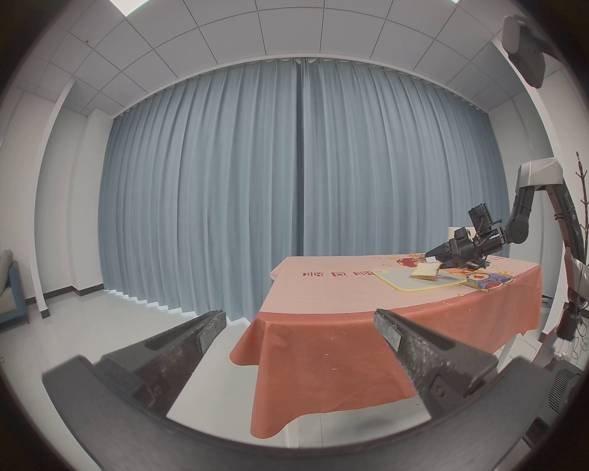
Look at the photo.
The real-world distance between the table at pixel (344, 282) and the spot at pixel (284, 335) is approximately 24 centimetres.
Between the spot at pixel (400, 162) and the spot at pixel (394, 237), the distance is 70 centimetres.
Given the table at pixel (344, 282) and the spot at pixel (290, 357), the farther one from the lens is the table at pixel (344, 282).
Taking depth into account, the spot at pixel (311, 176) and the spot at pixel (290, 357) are 124 centimetres apart.
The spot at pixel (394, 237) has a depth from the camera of 123 centimetres.
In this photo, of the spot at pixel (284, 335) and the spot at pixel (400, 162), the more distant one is the spot at pixel (400, 162).
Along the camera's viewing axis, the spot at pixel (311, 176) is 124 centimetres out.
